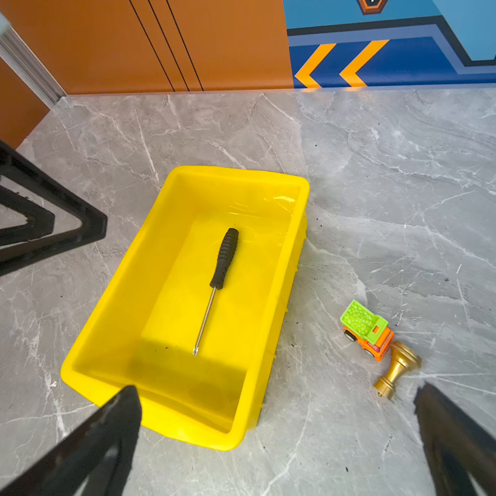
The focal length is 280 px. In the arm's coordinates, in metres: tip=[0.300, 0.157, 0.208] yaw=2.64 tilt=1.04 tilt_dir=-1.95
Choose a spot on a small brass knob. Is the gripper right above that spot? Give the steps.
Small brass knob: at (406, 362)
Where the gripper would land: (322, 421)
Offset right in the picture: about 0.079 m
Offset up in the picture: about 0.042 m
Picture right, in the arm's axes = (cos(yaw), sin(yaw)) = (cos(2.64), sin(2.64)) = (-0.877, 0.481)
Picture up, in the arm's axes = (-sin(yaw), cos(yaw)) = (-0.481, -0.877)
Move = offset right * picture right + offset up * picture up = 0.079 * (-0.877, 0.481) + 0.042 * (-0.481, -0.877) = (-0.089, 0.001) m
Goal = tip + move = (0.300, 0.157) + (-0.089, 0.001) = (0.211, 0.158) m
Length of the move = sqrt((-0.089)^2 + 0.001^2) = 0.089 m
Lined up (within 0.02 m)? 0.089 >= 0.02, so no
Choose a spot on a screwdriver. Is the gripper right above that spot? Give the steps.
Screwdriver: at (230, 240)
Where the gripper would land: (322, 421)
Offset right in the picture: about -0.101 m
Offset up in the picture: about 0.182 m
Picture right, in the arm's axes = (cos(yaw), sin(yaw)) = (cos(2.64), sin(2.64)) = (-0.877, 0.481)
Picture up, in the arm's axes = (-sin(yaw), cos(yaw)) = (-0.481, -0.877)
Move = offset right * picture right + offset up * picture up = -0.101 * (-0.877, 0.481) + 0.182 * (-0.481, -0.877) = (0.001, -0.208) m
Goal = tip + move = (0.300, 0.157) + (0.001, -0.208) = (0.301, -0.051) m
Length of the move = sqrt(0.001^2 + (-0.208)^2) = 0.208 m
Lined up (within 0.02 m)? 0.208 >= 0.02, so no
